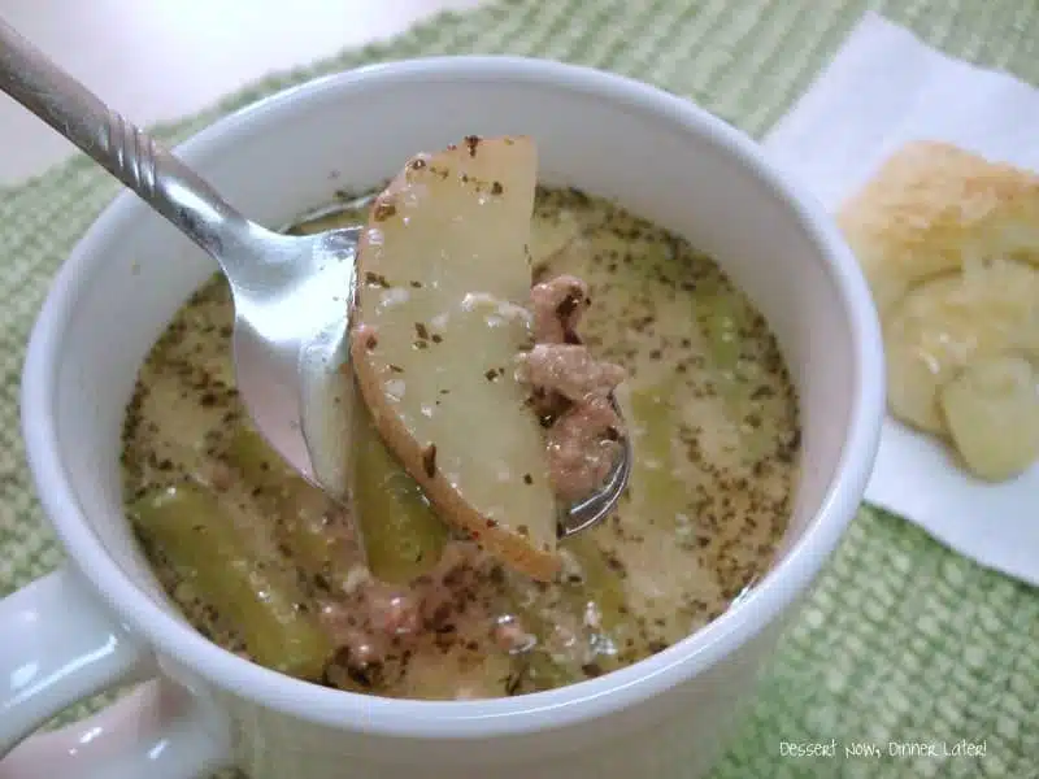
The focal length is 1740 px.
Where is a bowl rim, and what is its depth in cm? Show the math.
Position in the image: (521, 705)
Endpoints: (47, 504), (878, 387)
Apparent size = √((878 - 47)² + (504 - 387)²) = 839 px
Actual size ≈ 9.7 cm
Depth = focal length · actual size / apparent size = 1740 · 9.7 / 839 = 20.1 cm
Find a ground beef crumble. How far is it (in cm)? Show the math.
Position in the image: (572, 390)
Endpoints: (553, 278), (587, 494)
Apparent size = √((587 - 553)² + (494 - 278)²) = 219 px
Actual size ≈ 2.9 cm
Depth = focal length · actual size / apparent size = 1740 · 2.9 / 219 = 23.0 cm
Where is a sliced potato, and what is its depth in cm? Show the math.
Position in the image: (460, 344)
Endpoints: (437, 153), (491, 551)
Apparent size = √((491 - 437)² + (551 - 153)²) = 402 px
Actual size ≈ 5.1 cm
Depth = focal length · actual size / apparent size = 1740 · 5.1 / 402 = 22.1 cm
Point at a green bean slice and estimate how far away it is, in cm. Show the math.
Position in the image: (233, 579)
Endpoints: (152, 494), (321, 673)
Apparent size = √((321 - 152)² + (673 - 494)²) = 246 px
Actual size ≈ 3.3 cm
Depth = focal length · actual size / apparent size = 1740 · 3.3 / 246 = 23.3 cm
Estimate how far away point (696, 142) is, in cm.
25.1
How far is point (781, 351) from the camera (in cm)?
25.2
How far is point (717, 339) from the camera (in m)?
0.260
